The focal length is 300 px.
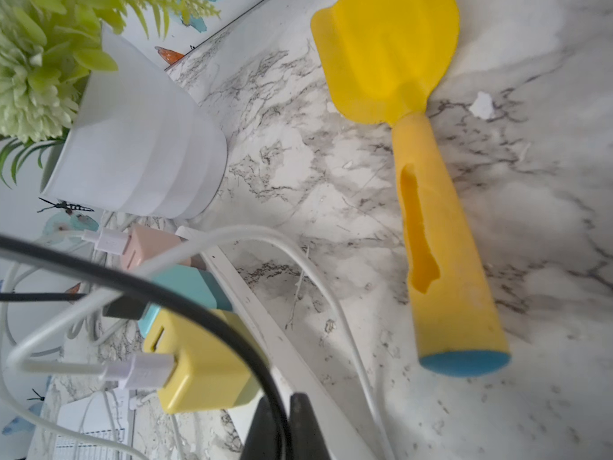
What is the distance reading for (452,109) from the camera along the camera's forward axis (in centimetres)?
15.0

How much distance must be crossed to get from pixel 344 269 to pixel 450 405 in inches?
2.77

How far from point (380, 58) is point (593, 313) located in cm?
14.5

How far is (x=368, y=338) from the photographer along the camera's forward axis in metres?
0.144

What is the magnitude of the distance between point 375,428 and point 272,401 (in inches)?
3.13

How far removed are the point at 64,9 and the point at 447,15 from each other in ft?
0.570

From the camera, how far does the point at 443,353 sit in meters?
0.092

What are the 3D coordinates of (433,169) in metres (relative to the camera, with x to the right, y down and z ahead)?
(0.050, -0.022, 0.127)

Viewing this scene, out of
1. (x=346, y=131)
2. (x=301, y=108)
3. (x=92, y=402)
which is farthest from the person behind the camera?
(x=92, y=402)

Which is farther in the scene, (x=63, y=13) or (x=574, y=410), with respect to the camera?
(x=63, y=13)

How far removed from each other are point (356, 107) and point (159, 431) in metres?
0.271

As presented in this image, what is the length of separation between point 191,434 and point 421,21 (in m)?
0.277

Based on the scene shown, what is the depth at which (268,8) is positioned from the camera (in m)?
0.300

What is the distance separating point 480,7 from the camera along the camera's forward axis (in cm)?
15.5

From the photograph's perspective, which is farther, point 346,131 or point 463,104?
point 346,131

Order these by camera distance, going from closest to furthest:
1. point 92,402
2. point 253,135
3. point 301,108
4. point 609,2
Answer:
point 609,2 → point 301,108 → point 253,135 → point 92,402

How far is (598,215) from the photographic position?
0.354 ft

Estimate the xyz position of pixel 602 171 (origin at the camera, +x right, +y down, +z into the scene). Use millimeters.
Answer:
(97, -18, 111)

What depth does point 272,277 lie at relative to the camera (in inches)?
7.65

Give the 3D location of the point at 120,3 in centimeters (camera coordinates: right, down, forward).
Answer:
(-9.2, -10.3, 14.3)

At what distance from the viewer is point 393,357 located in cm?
13.4

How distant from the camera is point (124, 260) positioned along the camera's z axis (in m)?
0.183
